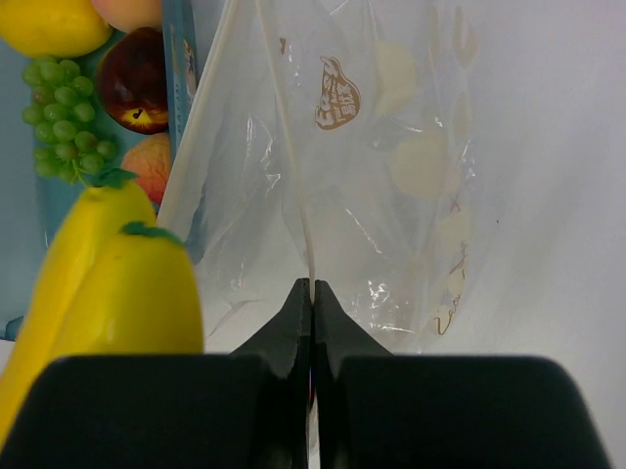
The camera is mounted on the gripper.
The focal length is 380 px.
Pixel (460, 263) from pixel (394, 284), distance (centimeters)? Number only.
5.7
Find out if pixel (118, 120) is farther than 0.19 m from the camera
Yep
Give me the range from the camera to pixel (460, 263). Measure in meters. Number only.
0.316
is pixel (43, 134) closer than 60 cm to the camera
Yep
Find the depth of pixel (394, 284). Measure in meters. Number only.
0.318
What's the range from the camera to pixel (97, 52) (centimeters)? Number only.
37.8
